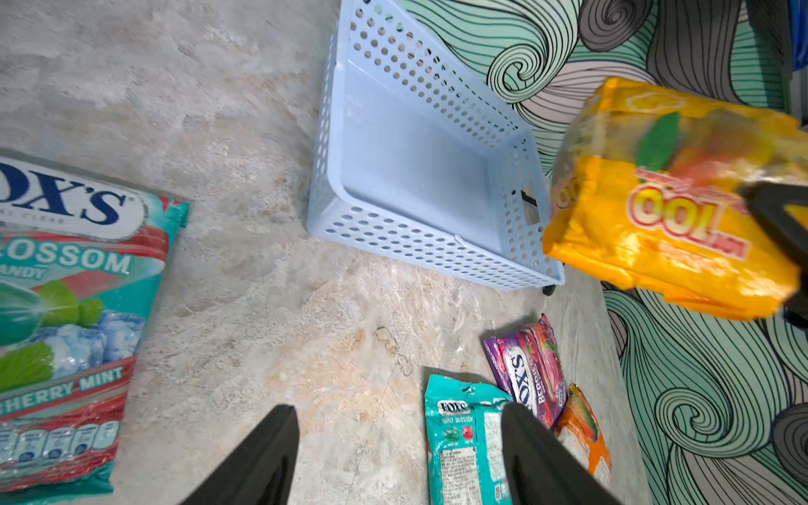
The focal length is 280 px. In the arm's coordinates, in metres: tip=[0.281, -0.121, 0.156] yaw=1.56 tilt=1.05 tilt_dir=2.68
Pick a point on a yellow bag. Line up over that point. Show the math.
Yellow bag: at (652, 225)
Spot straight below the gripper: (274, 406)
Error right in the image ≈ 0.167 m
Error up in the image ≈ 0.101 m
Image right, in the arm's axes = (cos(yaw), sin(yaw)) = (cos(1.56), sin(1.56)) = (0.011, 1.000)
Image up, in the arm's axes = (-sin(yaw), cos(yaw)) = (-1.000, 0.011)
Move = error right × image right + error up × image up = 0.167 × (0.011, 1.000) + 0.101 × (-1.000, 0.011) = (-0.099, 0.168) m
Target = tip + move = (0.281, -0.121) + (-0.099, 0.168) = (0.182, 0.047) m
Distance to move = √((-0.099)² + 0.168²) = 0.195 m
Lined up to begin with (within 0.02 m)? 0.195 ≥ 0.02, so no
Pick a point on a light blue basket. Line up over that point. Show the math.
Light blue basket: at (427, 179)
Spot straight below the gripper: (274, 406)
Error right in the image ≈ 0.153 m
Error up in the image ≈ 0.257 m
Image right, in the arm's axes = (cos(yaw), sin(yaw)) = (cos(1.56), sin(1.56)) = (0.011, 1.000)
Image up, in the arm's axes = (-sin(yaw), cos(yaw)) = (-1.000, 0.011)
Move = error right × image right + error up × image up = 0.153 × (0.011, 1.000) + 0.257 × (-1.000, 0.011) = (-0.255, 0.156) m
Target = tip + move = (0.281, -0.121) + (-0.255, 0.156) = (0.026, 0.035) m
Distance to move = √((-0.255)² + 0.156²) = 0.299 m
Lined up to begin with (within 0.02 m)? 0.299 ≥ 0.02, so no
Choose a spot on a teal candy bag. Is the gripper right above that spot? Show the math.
Teal candy bag: at (464, 407)
Spot straight below the gripper: (274, 406)
Error right in the image ≈ 0.194 m
Error up in the image ≈ -0.005 m
Image right, in the arm's axes = (cos(yaw), sin(yaw)) = (cos(1.56), sin(1.56)) = (0.011, 1.000)
Image up, in the arm's axes = (-sin(yaw), cos(yaw)) = (-1.000, 0.011)
Move = error right × image right + error up × image up = 0.194 × (0.011, 1.000) + (-0.005) × (-1.000, 0.011) = (0.007, 0.194) m
Target = tip + move = (0.281, -0.121) + (0.007, 0.194) = (0.288, 0.073) m
Distance to move = √(0.007² + 0.194²) = 0.194 m
Lined up (within 0.02 m)? 0.194 ≥ 0.02, so no
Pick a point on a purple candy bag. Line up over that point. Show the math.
Purple candy bag: at (523, 354)
Spot straight below the gripper: (274, 406)
Error right in the image ≈ 0.298 m
Error up in the image ≈ 0.051 m
Image right, in the arm's axes = (cos(yaw), sin(yaw)) = (cos(1.56), sin(1.56)) = (0.011, 1.000)
Image up, in the arm's axes = (-sin(yaw), cos(yaw)) = (-1.000, 0.011)
Move = error right × image right + error up × image up = 0.298 × (0.011, 1.000) + 0.051 × (-1.000, 0.011) = (-0.048, 0.299) m
Target = tip + move = (0.281, -0.121) + (-0.048, 0.299) = (0.233, 0.178) m
Distance to move = √((-0.048)² + 0.299²) = 0.303 m
Lined up to begin with (within 0.02 m)? 0.303 ≥ 0.02, so no
